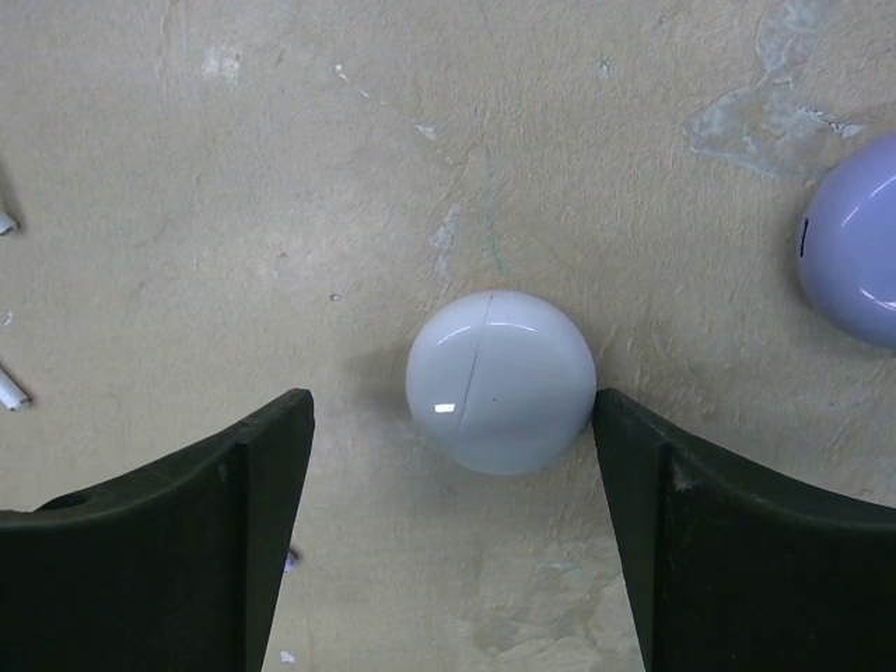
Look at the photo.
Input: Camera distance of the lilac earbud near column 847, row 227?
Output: approximately 11.6 cm
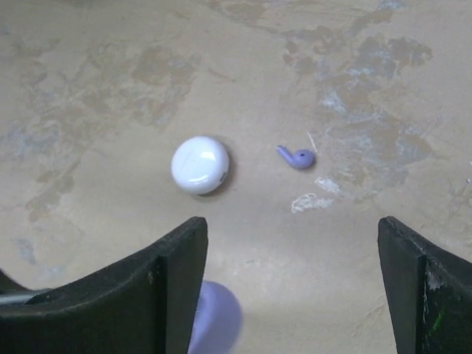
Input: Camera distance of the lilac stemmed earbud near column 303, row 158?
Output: approximately 31.3 cm
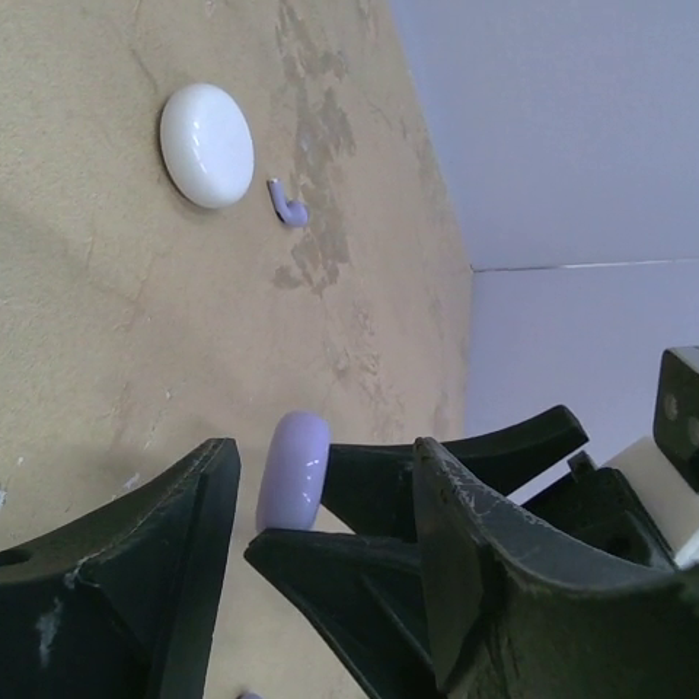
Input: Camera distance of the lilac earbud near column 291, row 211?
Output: approximately 31.5 cm
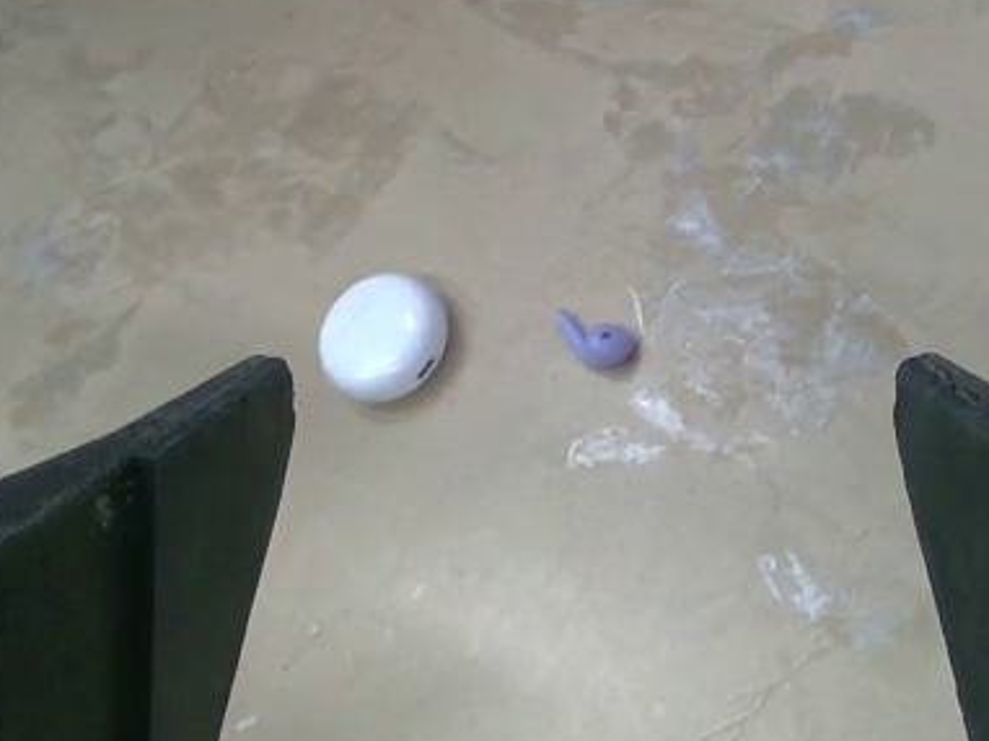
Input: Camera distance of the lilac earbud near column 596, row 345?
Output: approximately 35.0 cm
